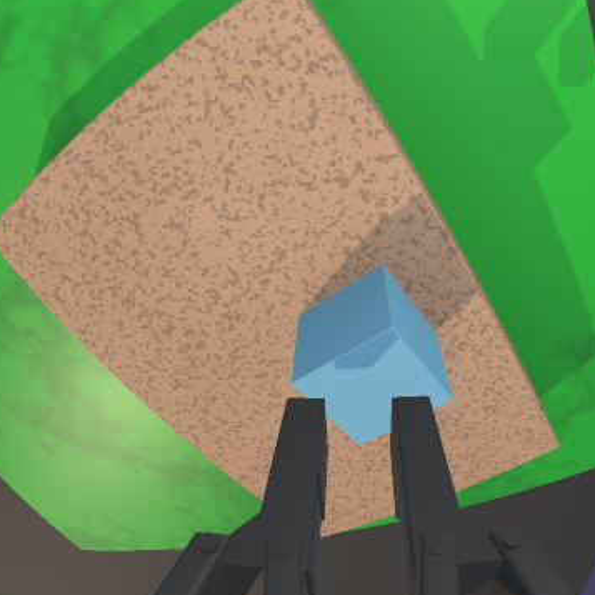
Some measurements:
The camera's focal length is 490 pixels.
**Question:** As viewed from the wrist camera, by how much is the block at (367,355) above or below the gripper's line in millimeters?
**Answer:** 12 up

**Question:** With a tolerance of 20 millimeters, is the gripper pointed at the spot at (292,262)?
**Answer:** No.

**Question:** Would the box at (255,242) remain out ahead of the end effector after it moves 30 millimeters forward?
**Answer:** Yes.

